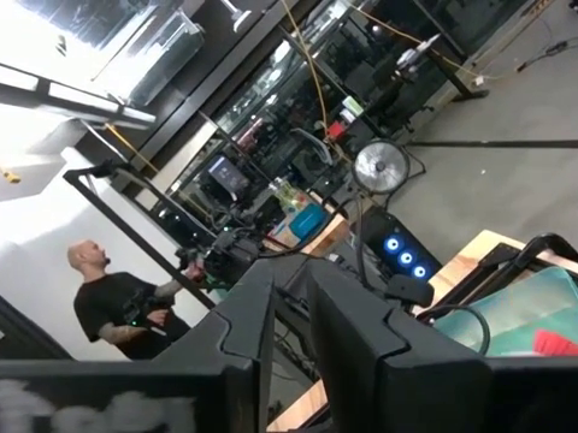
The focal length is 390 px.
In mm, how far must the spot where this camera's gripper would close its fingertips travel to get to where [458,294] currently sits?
741

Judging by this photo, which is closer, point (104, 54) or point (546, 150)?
point (546, 150)

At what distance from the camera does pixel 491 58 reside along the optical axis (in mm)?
4786

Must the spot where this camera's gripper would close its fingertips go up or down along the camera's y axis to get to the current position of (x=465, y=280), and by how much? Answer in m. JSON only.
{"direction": "down", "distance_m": 0.105}

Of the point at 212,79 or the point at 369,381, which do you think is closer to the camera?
the point at 369,381

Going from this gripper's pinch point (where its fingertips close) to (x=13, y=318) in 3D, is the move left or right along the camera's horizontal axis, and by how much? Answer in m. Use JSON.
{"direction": "left", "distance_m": 0.500}

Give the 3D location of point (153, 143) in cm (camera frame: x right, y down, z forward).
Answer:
(-158.1, -85.0, 446.2)

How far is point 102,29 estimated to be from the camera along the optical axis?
2.913m

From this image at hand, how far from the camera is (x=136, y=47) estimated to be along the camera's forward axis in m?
3.385

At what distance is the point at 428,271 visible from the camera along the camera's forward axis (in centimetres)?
234.2

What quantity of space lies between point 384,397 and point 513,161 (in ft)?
10.352

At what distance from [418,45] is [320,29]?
1133 mm

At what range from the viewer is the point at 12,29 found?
223.7cm

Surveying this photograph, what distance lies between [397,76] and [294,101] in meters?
1.152

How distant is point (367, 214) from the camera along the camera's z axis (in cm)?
258.6

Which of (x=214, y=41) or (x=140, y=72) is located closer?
(x=140, y=72)

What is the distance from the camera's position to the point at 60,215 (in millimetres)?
3606

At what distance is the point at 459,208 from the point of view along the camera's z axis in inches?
113.14

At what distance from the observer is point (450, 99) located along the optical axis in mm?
4914

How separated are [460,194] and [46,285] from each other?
364.4cm

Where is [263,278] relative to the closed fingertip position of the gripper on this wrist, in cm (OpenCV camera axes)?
(-0.8, -0.4, -2.0)

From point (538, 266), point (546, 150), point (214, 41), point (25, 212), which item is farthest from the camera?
point (214, 41)

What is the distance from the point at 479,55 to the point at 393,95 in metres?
1.297

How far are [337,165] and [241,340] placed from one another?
455.0 cm

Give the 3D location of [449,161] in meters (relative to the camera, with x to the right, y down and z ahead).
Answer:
(1.433, -0.493, 3.623)

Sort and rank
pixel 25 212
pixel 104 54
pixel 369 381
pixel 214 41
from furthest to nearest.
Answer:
pixel 214 41, pixel 25 212, pixel 104 54, pixel 369 381

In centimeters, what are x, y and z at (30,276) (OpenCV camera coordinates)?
(-238.8, 55.2, 344.3)
